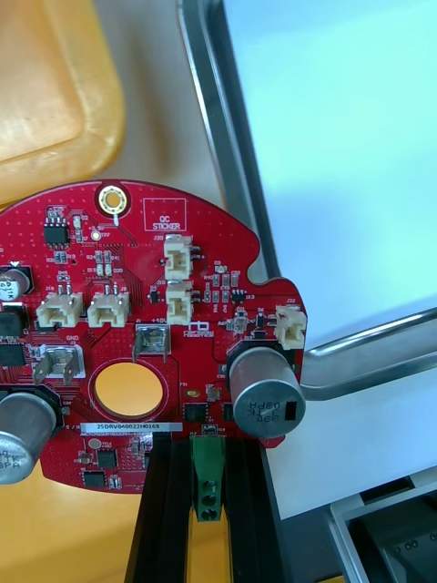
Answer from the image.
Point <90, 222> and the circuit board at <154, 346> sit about 35 mm from each other.
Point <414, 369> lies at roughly 226 mm from the camera.
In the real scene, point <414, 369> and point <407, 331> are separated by 28 mm, point to point.
